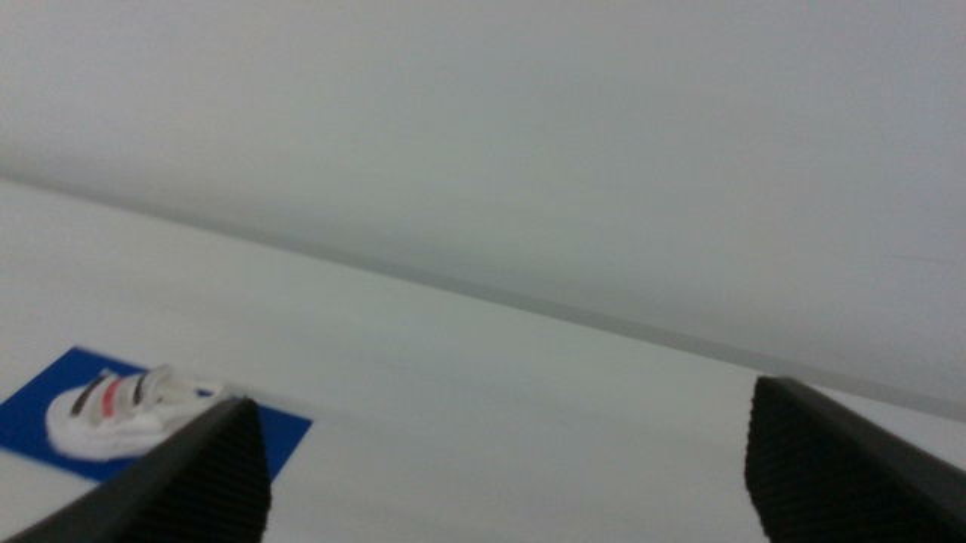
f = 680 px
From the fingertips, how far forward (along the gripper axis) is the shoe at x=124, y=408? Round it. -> Roughly 28 cm.
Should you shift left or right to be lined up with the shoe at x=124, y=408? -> Left.
